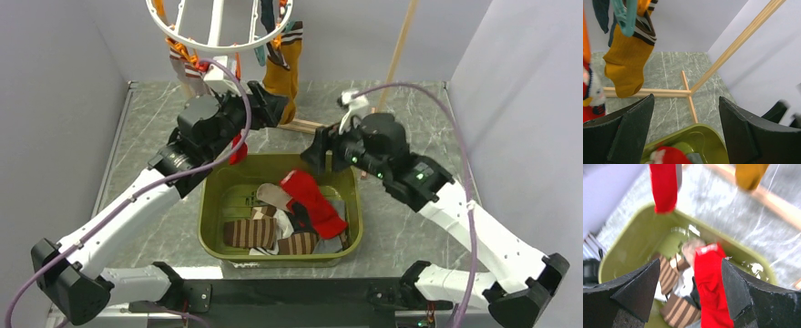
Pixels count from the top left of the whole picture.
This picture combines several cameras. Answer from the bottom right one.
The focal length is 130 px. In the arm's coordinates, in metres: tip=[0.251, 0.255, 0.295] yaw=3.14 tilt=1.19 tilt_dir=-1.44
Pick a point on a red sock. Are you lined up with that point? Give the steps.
Red sock: at (664, 188)
Going straight down, the gripper lands at: (724, 276)
Error right in the image ~ -0.087 m
Error up in the image ~ 0.174 m
Image right, in the arm's axes = (cos(yaw), sin(yaw)) = (cos(3.14), sin(3.14)) = (-1.000, 0.002)
Image up, in the arm's axes = (-sin(yaw), cos(yaw)) = (-0.002, -1.000)
Move = error right * image right + error up * image up = -0.087 * (-1.000, 0.002) + 0.174 * (-0.002, -1.000) = (0.087, -0.174) m
New position = tip + move = (0.251, 0.255) + (0.087, -0.174) = (0.338, 0.081) m
Distance to move = sqrt(0.087**2 + (-0.174)**2) = 0.195 m
Lined up (within 0.02 m)? 0.195 >= 0.02, so no
